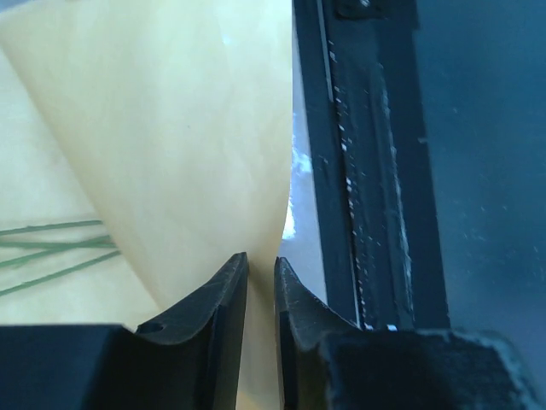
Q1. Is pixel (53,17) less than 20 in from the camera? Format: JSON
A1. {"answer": true}

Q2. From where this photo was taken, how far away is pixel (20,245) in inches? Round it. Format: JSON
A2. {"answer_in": 13}

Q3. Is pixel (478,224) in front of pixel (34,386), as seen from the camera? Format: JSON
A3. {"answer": false}

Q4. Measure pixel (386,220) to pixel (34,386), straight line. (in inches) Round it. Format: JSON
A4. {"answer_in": 16}

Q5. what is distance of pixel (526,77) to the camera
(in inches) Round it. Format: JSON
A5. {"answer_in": 18}

